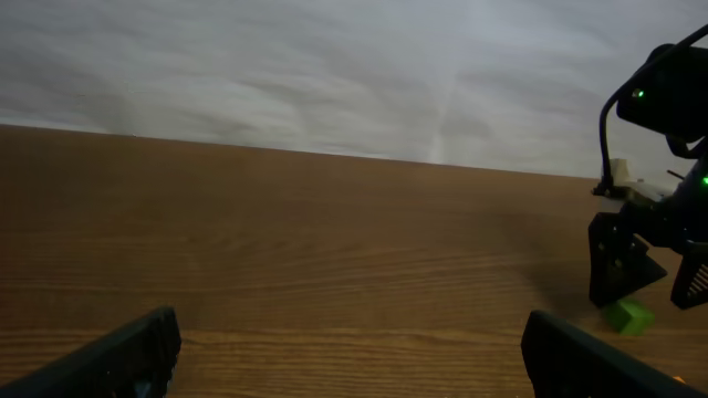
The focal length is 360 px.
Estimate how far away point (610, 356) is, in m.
0.067
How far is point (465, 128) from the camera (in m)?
0.649
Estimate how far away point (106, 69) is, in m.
0.530
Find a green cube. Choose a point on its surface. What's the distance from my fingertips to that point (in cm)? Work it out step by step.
Where the fingertips would meet: pixel (348, 331), depth ≈ 9.7 cm
Green cube: pixel (627, 315), depth ≈ 35.4 cm
Ahead = object depth - fingertip depth = 35.4 - 9.7 = 25.7 cm
Right of the fingertips ≈ 27.9 cm
Down from the fingertips ≈ 8.0 cm
Total distance = sqrt(ahead^2 + right^2 + down^2) = sqrt(25.7^2 + 27.9^2 + 8.0^2) = 38.8 cm
